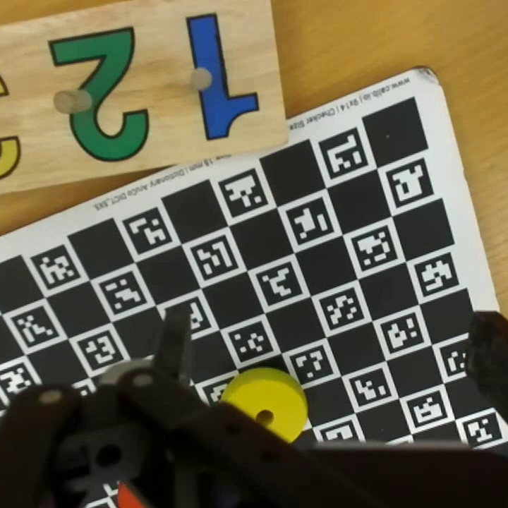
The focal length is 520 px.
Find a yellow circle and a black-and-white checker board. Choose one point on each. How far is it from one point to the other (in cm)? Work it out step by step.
Yellow circle: pixel (264, 392), depth ≈ 21.2 cm
Black-and-white checker board: pixel (307, 240), depth ≈ 20.2 cm
Gap across the image ≈ 6.4 cm
Depth gap = 21.2 - 20.2 = 1.0 cm
Total distance = sqrt(gap across the image^2 + depth gap^2) = sqrt(6.4^2 + 1.0^2) = 6.5 cm
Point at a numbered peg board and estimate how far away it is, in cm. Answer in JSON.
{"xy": [120, 50], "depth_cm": 16.8}
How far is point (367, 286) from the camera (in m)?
0.21
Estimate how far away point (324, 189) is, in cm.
19.6
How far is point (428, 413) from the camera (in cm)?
22.7
